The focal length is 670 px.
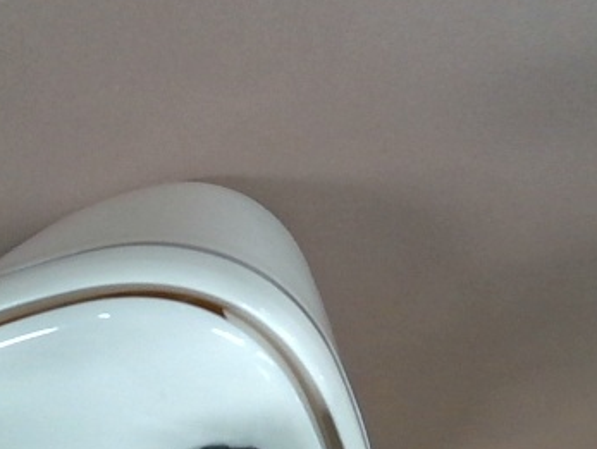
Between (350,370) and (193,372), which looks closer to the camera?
(193,372)

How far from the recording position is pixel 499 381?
301 mm

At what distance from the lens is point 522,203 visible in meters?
0.281

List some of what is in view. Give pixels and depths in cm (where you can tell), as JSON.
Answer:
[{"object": "glossy white lid", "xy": [64, 427], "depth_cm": 14.1}, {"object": "trash can", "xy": [234, 239]}]

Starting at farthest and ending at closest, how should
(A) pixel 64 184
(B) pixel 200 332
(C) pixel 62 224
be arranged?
(A) pixel 64 184 > (C) pixel 62 224 > (B) pixel 200 332

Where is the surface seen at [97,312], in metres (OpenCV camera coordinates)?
(-0.041, 0.018, 0.134)

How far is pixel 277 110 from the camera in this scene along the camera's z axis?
0.266m

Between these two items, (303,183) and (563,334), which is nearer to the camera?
(303,183)

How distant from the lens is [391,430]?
0.305 m

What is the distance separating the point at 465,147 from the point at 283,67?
0.265ft

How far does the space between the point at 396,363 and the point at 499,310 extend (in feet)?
0.167

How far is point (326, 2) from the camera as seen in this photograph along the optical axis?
0.843ft

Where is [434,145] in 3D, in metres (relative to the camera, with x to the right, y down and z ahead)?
(0.055, -0.032, 0.273)

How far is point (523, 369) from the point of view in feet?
0.985

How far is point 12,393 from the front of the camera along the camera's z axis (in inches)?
5.42

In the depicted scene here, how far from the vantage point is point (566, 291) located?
292 millimetres

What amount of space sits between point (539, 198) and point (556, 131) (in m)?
0.028
